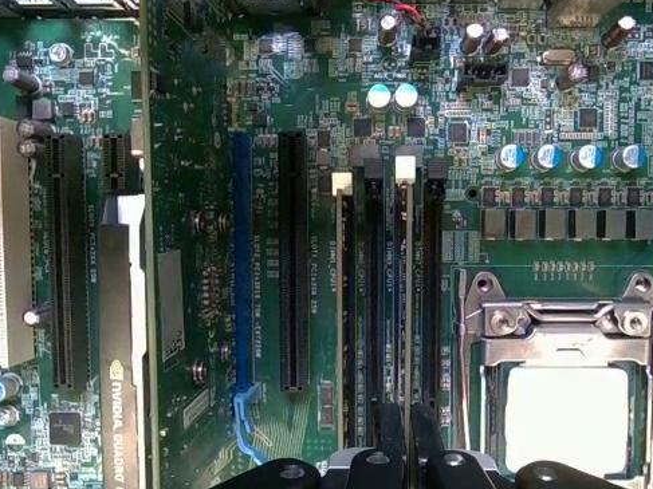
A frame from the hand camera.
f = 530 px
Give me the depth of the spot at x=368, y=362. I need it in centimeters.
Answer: Approx. 18.6 cm
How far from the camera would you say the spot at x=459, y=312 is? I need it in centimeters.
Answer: Approx. 18.4 cm
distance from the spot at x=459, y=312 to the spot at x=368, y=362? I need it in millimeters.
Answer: Approx. 37 mm
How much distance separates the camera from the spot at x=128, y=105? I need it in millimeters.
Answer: Approx. 196 mm
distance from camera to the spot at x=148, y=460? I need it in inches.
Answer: Approx. 4.9 in
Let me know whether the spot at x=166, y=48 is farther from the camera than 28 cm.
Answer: Nope
